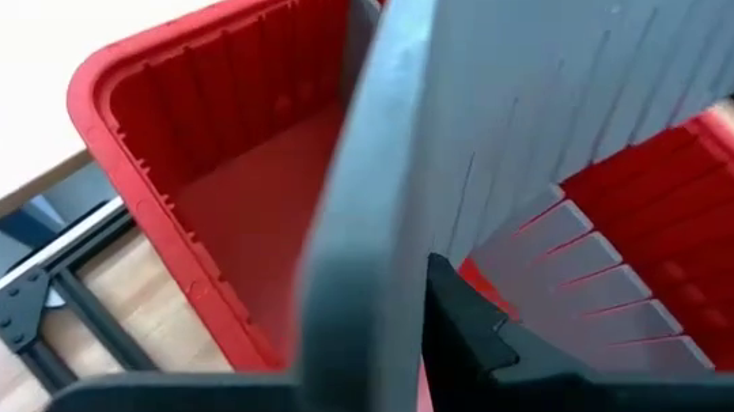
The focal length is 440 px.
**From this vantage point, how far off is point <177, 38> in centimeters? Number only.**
32.3

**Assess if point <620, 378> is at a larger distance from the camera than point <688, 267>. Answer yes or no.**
no

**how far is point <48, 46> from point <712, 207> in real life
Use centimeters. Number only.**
72.0

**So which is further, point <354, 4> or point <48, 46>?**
point <48, 46>

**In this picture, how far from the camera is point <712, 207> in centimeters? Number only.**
40.7

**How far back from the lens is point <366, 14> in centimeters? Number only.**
39.8

